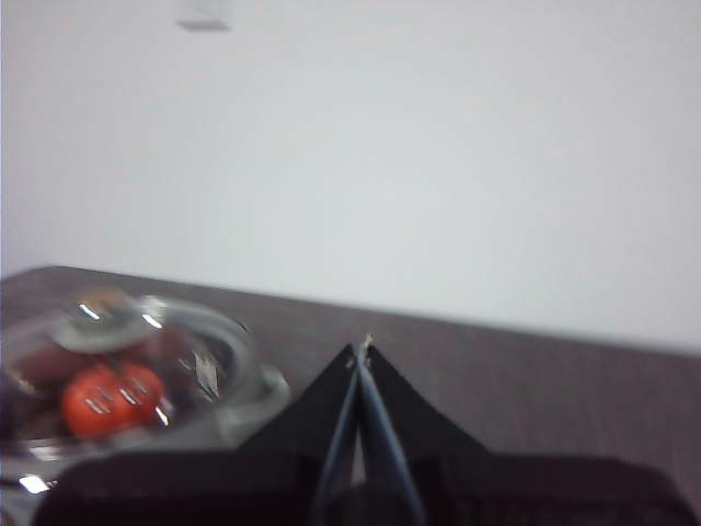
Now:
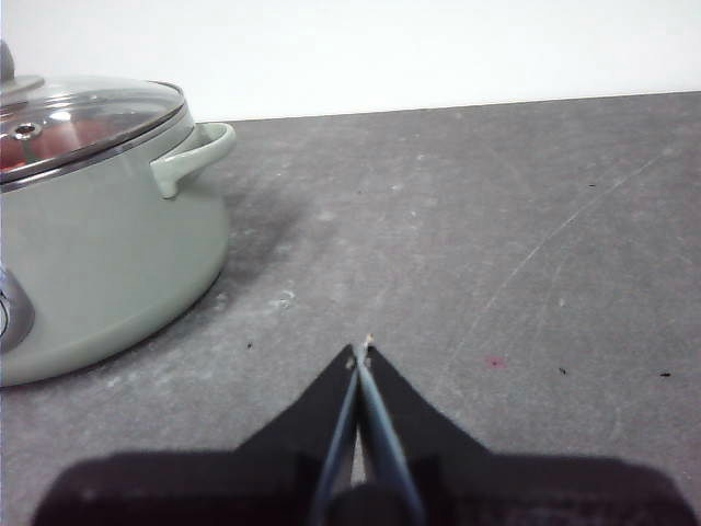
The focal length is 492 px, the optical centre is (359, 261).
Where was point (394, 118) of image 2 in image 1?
[413, 324]
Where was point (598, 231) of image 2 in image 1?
hidden
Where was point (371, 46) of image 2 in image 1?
[402, 260]
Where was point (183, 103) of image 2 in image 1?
[251, 354]
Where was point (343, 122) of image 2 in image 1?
[368, 317]
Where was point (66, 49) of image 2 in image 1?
[142, 213]
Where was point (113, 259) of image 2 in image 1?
hidden
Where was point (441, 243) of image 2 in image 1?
hidden
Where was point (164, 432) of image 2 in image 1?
out of view
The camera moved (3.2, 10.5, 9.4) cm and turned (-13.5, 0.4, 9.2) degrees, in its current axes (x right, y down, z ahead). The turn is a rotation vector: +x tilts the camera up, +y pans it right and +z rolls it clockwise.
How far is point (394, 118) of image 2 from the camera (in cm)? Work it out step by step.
Same point in image 1: (413, 324)
Lens distortion: small
Without the rotation = (413, 324) rotated by (13.5, -0.4, -9.2) degrees = (410, 199)
Shift in y = 199 − 118 = 81 px
Pixels from centre = 199 − 261 = -62 px
Depth = (focal length × move down − pixels from centre × move ahead) ÷ shift = (492 × 10.5 − (-62) × 9.4) ÷ 81 = (5166 − (-582.8)) ÷ 81 = 5748.8 ÷ 81 = 71.0 cm
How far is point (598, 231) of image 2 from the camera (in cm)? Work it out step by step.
Same point in image 1: hidden, so can't triangulate
Depth by eye ≈ 39.9 cm
